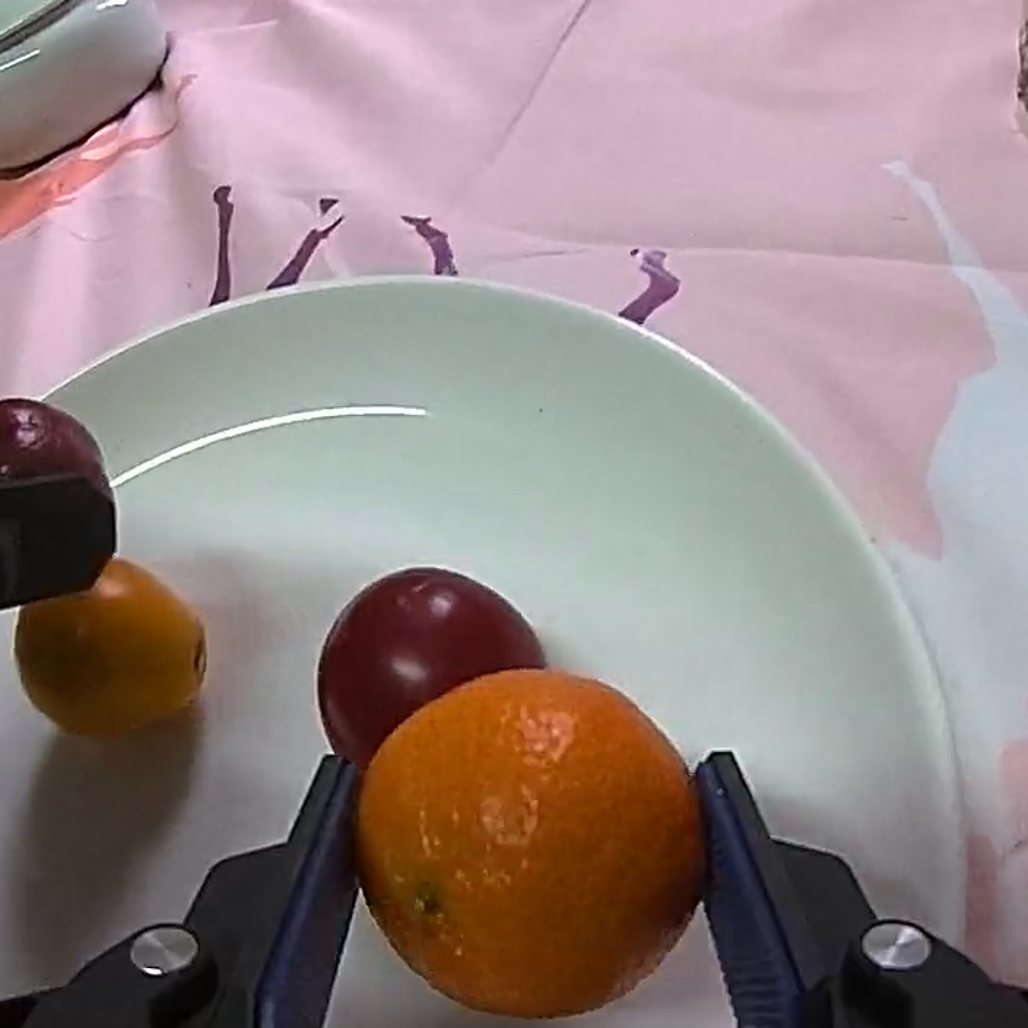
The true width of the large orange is 41 mm.
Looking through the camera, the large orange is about 93 mm away.
